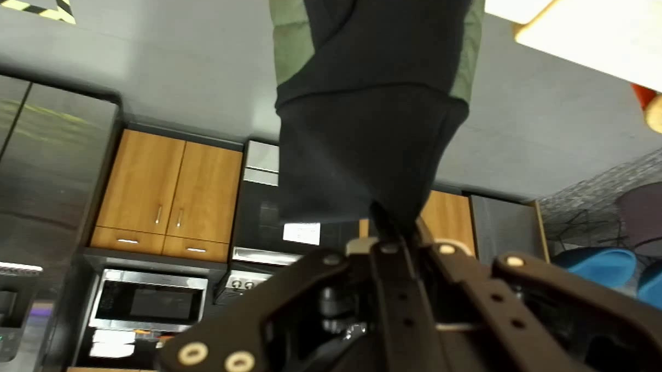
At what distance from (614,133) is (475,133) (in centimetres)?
85.0

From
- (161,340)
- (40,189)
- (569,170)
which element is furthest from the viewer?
(569,170)

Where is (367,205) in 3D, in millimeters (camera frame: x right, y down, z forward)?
(15, 8, 164)

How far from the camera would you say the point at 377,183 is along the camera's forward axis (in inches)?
6.17

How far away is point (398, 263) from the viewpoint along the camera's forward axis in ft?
0.390

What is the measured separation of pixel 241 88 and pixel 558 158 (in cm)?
216.4

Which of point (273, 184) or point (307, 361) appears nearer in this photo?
point (307, 361)

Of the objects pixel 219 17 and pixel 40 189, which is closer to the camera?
pixel 219 17

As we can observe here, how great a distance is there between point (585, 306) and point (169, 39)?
205.3cm

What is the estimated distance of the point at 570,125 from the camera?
2.429 m

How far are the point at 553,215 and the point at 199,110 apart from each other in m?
3.233

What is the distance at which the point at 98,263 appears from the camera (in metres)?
2.108

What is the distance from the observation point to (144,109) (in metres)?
2.348

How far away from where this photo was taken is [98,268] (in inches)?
85.37

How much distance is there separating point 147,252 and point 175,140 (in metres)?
0.719

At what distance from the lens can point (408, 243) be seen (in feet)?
0.464

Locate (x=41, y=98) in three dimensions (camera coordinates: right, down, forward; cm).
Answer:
(-148.7, -45.4, 204.5)

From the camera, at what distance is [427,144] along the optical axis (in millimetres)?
153

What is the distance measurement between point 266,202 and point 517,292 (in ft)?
7.837

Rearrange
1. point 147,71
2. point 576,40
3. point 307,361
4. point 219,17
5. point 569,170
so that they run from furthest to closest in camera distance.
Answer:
point 569,170, point 147,71, point 219,17, point 576,40, point 307,361

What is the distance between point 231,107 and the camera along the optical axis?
2.310m

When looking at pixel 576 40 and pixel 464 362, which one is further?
pixel 576 40

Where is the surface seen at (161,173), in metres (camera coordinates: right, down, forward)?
(-1.000, -0.071, 2.347)
